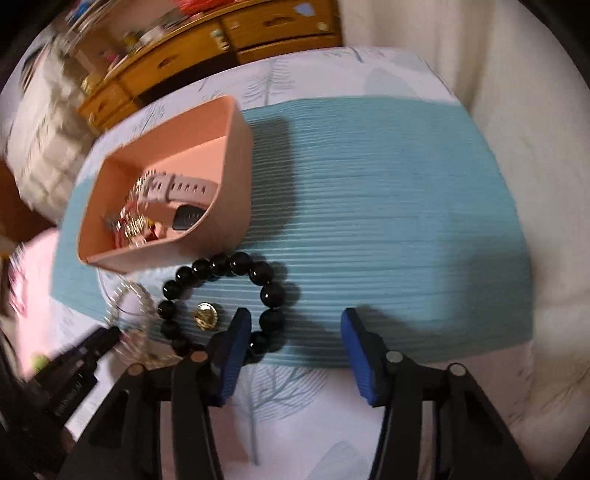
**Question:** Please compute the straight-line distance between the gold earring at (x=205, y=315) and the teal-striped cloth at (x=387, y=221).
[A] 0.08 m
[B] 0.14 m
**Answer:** [B]

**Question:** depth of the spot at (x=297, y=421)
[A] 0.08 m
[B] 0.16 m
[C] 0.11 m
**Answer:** [C]

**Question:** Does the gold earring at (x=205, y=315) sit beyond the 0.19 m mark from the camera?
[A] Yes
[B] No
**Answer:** [B]

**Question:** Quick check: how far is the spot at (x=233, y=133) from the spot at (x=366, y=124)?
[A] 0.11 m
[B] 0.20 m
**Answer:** [A]

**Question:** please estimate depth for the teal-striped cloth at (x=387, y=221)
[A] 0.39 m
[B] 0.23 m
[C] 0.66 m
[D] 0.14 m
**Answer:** [D]

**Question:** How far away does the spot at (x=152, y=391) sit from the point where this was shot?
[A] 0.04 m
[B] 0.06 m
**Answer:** [B]

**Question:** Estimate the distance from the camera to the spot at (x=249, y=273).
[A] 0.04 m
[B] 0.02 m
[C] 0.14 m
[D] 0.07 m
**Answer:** [C]

